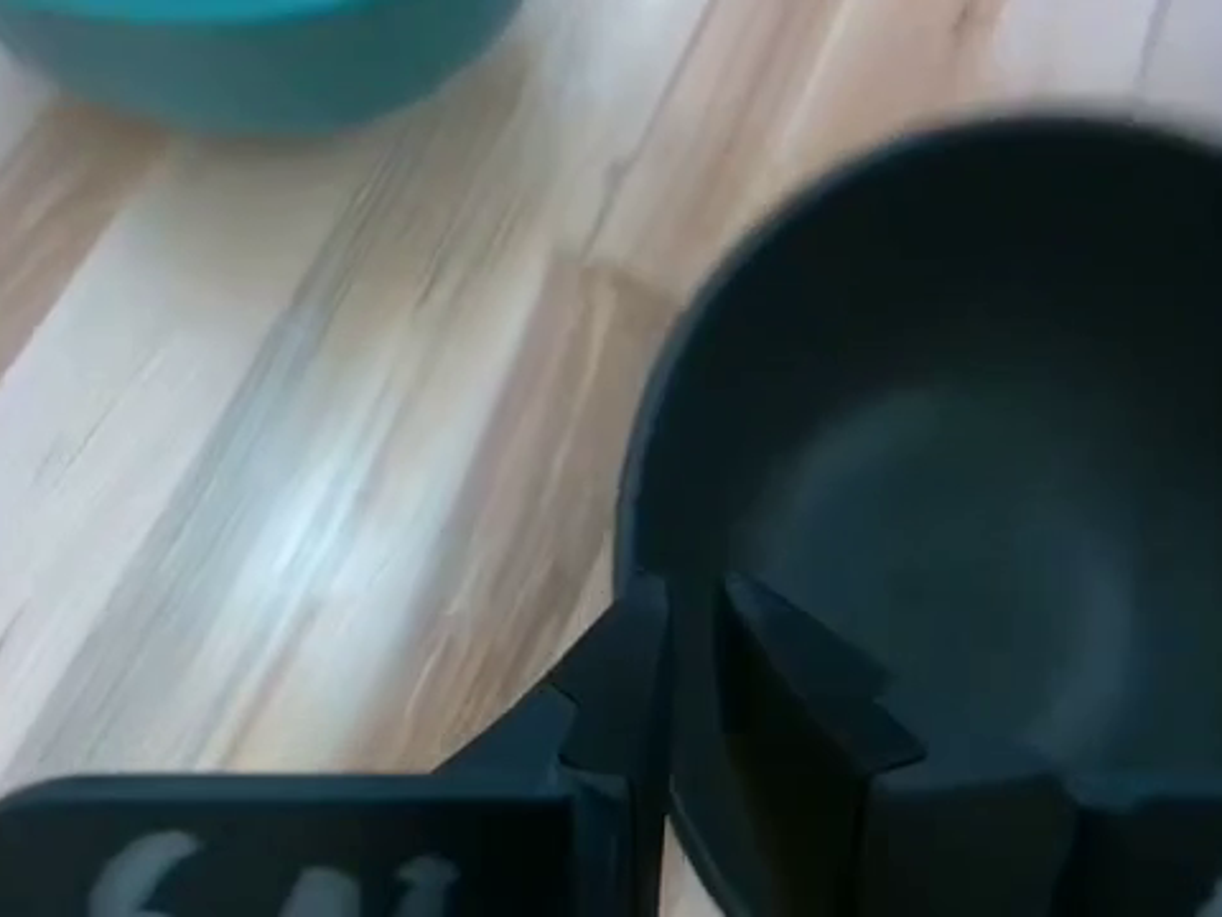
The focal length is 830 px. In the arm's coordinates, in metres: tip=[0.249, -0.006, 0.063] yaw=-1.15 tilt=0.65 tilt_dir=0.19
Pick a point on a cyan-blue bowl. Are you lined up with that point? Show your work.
Cyan-blue bowl: at (210, 64)
Going straight down, the gripper lands at: (601, 648)
Gap right in the image ≈ -0.072 m
Gap up in the image ≈ 0.086 m
Image right, in the arm's axes = (cos(yaw), sin(yaw)) = (cos(-1.15), sin(-1.15)) = (0.408, -0.913)
Image up, in the arm's axes = (-sin(yaw), cos(yaw)) = (0.913, 0.408)
Move = gap right × image right + gap up × image up = -0.072 × (0.408, -0.913) + 0.086 × (0.913, 0.408) = (0.049, 0.101) m
Goal = tip + move = (0.249, -0.006) + (0.049, 0.101) = (0.298, 0.095) m
Distance to move = √(0.049² + 0.101²) = 0.112 m
Lined up (within 0.02 m)? 0.112 ≥ 0.02, so no
